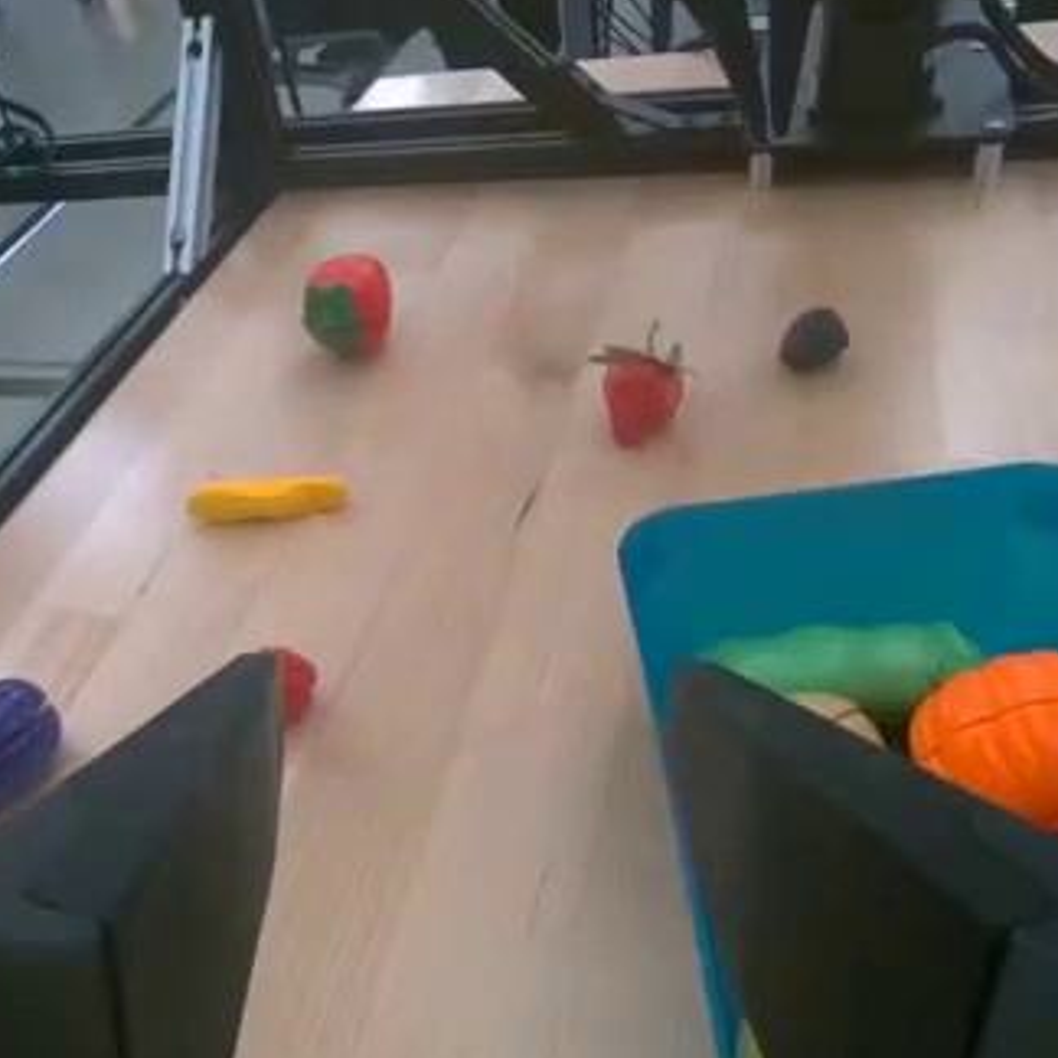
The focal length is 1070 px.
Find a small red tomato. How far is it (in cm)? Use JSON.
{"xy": [347, 315], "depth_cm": 51.0}
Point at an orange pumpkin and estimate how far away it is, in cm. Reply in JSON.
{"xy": [1026, 729], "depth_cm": 25.5}
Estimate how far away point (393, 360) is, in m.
0.523
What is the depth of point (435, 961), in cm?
29.0
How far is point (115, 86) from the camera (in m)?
3.296
